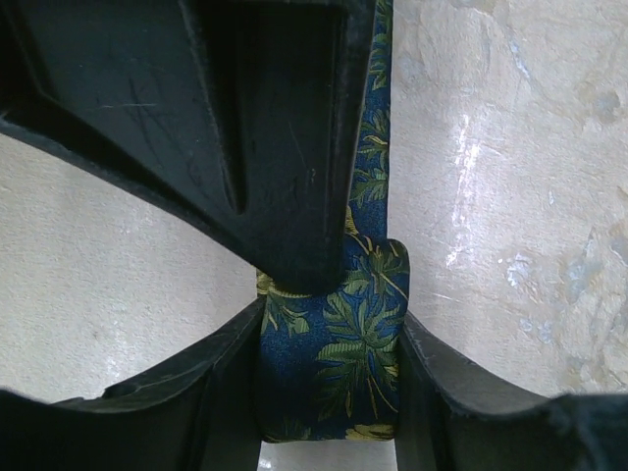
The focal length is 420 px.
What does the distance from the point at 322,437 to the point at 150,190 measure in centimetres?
7.7

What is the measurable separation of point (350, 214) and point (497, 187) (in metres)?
0.075

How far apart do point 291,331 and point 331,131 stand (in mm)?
58

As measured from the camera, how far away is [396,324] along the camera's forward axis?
111mm

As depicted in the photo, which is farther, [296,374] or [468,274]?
[468,274]

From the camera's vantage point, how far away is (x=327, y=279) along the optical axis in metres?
0.108

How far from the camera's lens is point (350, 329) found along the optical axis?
0.112 meters

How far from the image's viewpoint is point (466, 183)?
0.159 meters

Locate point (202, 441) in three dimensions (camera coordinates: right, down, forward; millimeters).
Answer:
(-19, 35, 73)

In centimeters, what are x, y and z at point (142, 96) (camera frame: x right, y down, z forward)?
(-2.9, -2.4, 7.5)

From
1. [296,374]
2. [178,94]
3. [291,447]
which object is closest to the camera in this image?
[178,94]

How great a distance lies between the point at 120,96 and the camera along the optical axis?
76mm

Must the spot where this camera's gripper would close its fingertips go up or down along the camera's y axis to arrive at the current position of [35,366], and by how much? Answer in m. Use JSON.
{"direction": "down", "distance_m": 0.021}

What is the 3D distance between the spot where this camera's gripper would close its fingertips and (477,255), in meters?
0.060

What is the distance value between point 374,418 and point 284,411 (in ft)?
0.078

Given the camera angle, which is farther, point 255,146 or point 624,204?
point 624,204

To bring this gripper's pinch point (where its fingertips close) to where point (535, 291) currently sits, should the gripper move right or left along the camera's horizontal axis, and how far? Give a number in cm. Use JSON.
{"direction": "right", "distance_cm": 8.0}

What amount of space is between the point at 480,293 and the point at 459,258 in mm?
16

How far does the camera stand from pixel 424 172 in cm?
15.9

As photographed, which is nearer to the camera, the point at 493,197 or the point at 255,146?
the point at 255,146

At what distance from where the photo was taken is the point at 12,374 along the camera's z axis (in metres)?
0.157

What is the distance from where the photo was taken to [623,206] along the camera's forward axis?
0.158m

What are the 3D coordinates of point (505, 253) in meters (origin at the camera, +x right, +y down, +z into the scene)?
(0.074, 0.007, 0.157)

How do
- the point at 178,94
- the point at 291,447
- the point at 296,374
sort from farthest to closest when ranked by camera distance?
1. the point at 291,447
2. the point at 296,374
3. the point at 178,94

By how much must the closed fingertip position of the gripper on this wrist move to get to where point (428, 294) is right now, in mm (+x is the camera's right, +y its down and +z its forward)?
(37, -3, 8)

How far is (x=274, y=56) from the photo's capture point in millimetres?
69

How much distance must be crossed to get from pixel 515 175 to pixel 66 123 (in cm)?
14.6
